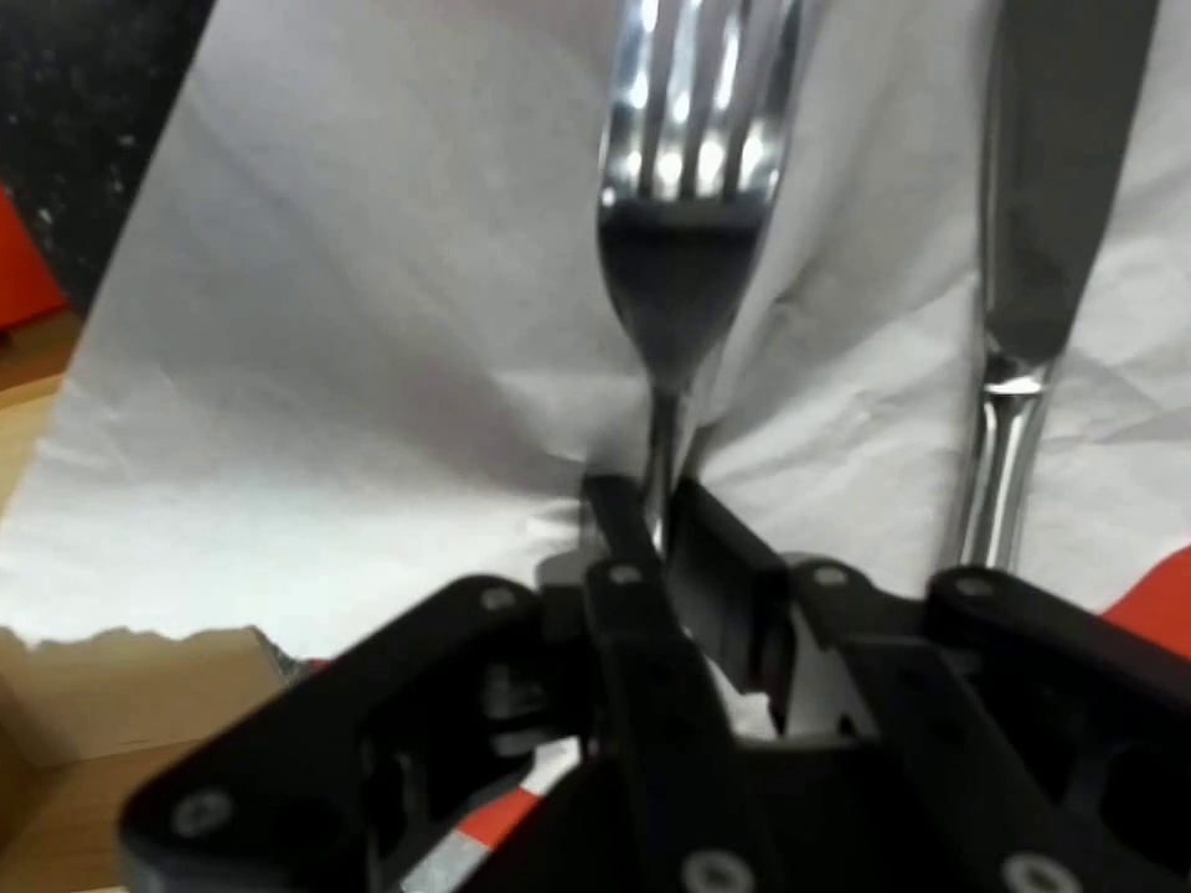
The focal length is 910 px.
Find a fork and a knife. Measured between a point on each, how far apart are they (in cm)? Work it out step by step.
Fork: at (694, 144), depth ~ 13.7 cm
Knife: at (1068, 60), depth ~ 12.9 cm
Offset across the image ~ 5.2 cm
Depth offset = 13.7 - 12.9 = 0.8 cm
Straight-line distance = sqrt(offset across the image**2 + depth offset**2) = sqrt(5.2**2 + 0.8**2) = 5.3 cm
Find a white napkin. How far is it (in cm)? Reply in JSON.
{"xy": [352, 388], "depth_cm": 16.3}
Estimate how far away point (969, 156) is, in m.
0.14
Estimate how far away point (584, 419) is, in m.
0.16
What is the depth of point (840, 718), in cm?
9.9
